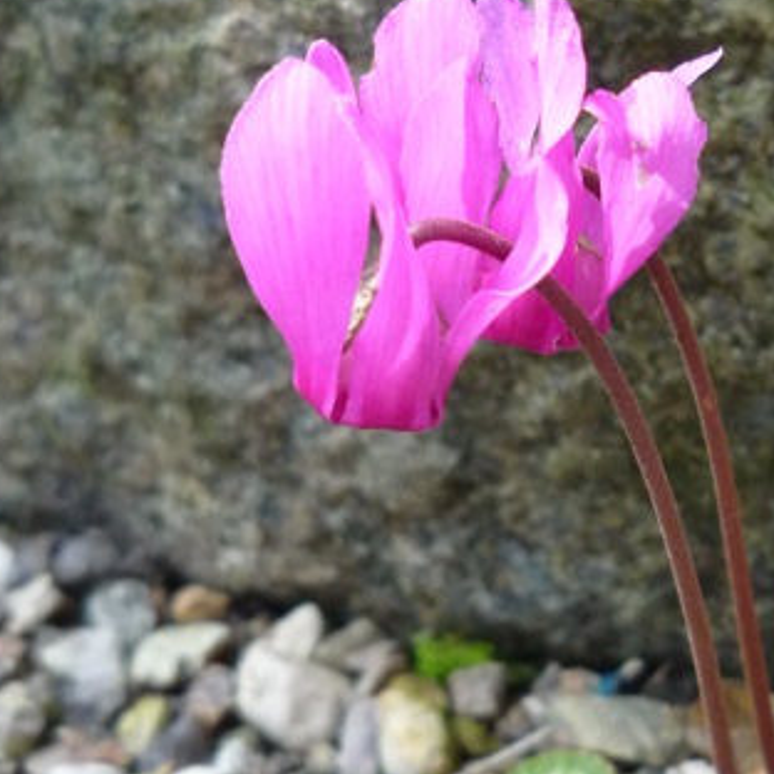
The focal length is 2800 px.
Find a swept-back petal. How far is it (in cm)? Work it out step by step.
Pixel: (301, 214)
Opposite edges: (286, 60), (321, 413)
Size in pixels = √((321 − 286)² + (413 − 60)²) = 355 px
Actual size ≈ 2.4 cm
Distance from the camera = focal length × actual size / size in pixels = 2800 × 2.4 / 355 = 18.9 cm
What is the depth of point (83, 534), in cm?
33.2
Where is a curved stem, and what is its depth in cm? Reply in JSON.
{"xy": [680, 584], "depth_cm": 22.6}
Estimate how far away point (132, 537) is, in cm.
32.8
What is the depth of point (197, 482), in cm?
31.3
